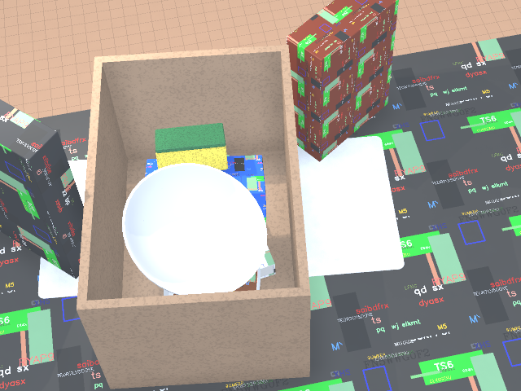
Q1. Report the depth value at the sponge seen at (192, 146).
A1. 1.20 m or so.

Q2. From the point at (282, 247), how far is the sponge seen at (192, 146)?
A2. Estimated: 0.22 m.

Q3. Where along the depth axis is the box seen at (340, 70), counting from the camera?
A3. I'd estimate 1.29 m.

